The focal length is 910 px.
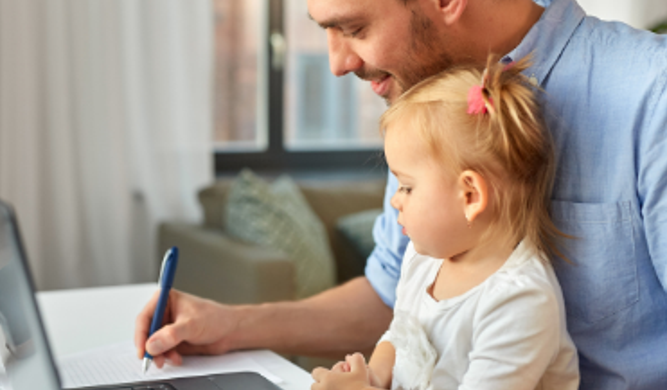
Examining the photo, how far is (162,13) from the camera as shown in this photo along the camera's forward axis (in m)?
3.25

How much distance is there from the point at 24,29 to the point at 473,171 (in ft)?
7.95

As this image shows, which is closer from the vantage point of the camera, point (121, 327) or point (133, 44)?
point (121, 327)

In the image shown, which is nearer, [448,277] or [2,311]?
[2,311]

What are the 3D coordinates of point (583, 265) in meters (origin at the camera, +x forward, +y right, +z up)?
(0.99, 0.27, -0.08)

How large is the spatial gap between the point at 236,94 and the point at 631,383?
2.86 m

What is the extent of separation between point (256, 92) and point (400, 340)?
2.78m

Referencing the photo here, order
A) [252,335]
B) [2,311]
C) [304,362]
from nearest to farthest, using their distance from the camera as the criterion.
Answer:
[2,311], [252,335], [304,362]

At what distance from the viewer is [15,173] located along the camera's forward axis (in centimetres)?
303

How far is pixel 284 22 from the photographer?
3687 mm

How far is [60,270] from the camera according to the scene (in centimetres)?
319

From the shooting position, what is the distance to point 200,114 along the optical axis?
334 cm

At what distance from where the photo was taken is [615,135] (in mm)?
975

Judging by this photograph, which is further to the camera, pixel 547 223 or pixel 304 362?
pixel 304 362

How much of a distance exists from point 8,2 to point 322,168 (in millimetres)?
1462

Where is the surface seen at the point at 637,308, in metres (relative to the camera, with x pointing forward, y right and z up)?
(0.97, 0.32, -0.12)

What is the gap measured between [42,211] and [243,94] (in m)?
0.96

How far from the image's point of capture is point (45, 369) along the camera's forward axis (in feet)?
1.96

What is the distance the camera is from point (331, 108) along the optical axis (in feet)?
12.6

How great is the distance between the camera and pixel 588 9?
4089 mm

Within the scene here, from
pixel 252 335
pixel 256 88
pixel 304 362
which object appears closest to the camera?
pixel 252 335

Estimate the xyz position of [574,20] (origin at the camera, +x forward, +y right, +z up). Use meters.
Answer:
(1.07, 0.28, 0.21)

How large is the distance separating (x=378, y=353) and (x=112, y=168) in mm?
2321
